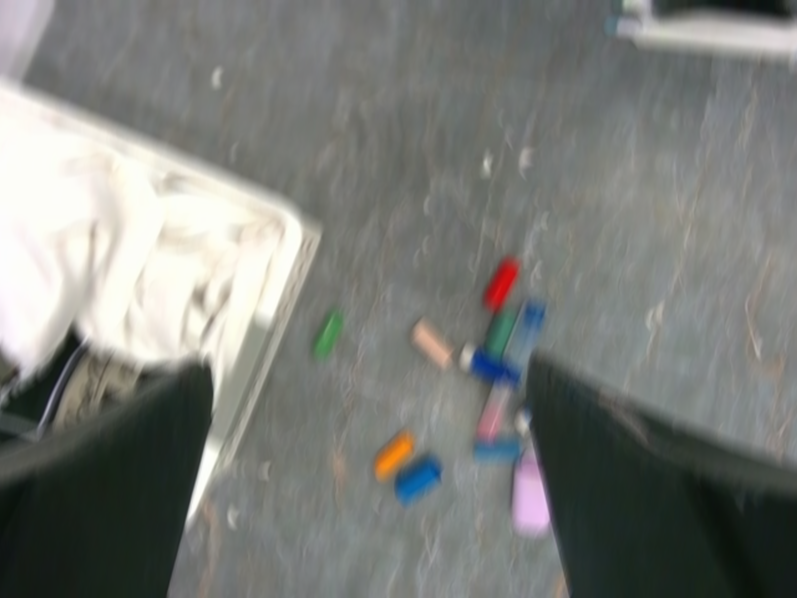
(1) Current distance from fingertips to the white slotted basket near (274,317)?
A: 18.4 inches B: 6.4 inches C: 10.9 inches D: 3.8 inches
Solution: B
